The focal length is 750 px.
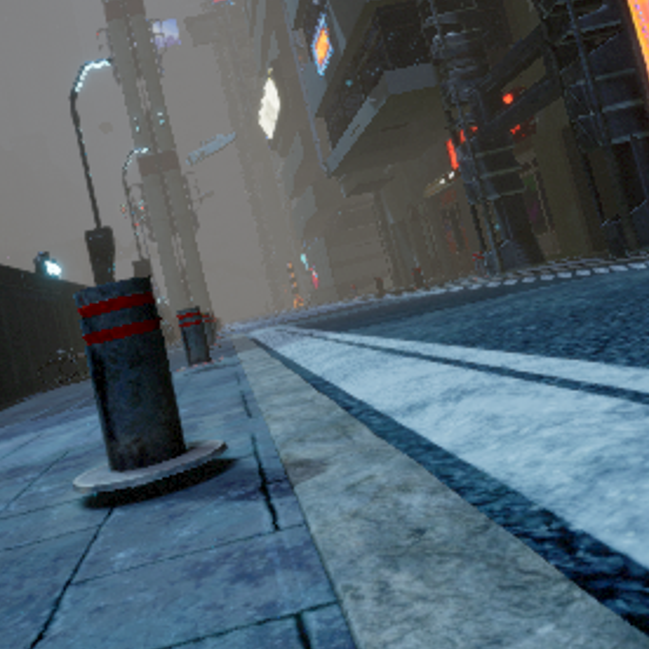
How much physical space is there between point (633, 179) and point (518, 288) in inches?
96.8

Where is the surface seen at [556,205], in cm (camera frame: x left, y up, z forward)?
(-479, 256, 1587)

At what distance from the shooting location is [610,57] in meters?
9.54

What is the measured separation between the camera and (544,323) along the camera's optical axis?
4.28m

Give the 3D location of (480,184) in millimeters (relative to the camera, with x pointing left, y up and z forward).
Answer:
(-2866, 2664, 13977)

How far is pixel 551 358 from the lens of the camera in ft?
9.63

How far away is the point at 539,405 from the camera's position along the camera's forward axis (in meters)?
2.14

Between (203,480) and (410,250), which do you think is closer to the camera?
(203,480)

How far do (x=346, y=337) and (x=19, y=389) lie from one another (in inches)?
217

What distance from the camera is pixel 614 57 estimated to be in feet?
31.3

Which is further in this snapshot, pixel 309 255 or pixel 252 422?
pixel 309 255

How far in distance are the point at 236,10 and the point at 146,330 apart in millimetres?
75750

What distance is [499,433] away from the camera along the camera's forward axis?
1.98 meters

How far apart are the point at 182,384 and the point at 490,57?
11.8 metres

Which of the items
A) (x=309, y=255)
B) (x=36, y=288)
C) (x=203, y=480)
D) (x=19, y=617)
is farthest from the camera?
(x=309, y=255)

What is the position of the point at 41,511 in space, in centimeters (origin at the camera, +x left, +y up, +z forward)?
(84, -54, 224)

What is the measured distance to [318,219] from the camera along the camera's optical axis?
4610 cm

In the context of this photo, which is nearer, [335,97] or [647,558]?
[647,558]

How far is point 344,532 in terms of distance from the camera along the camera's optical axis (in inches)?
53.3

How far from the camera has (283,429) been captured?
2592 millimetres

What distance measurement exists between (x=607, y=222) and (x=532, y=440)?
9011 millimetres

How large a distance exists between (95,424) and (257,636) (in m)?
3.59

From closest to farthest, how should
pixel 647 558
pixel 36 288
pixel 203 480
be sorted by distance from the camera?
pixel 647 558 → pixel 203 480 → pixel 36 288
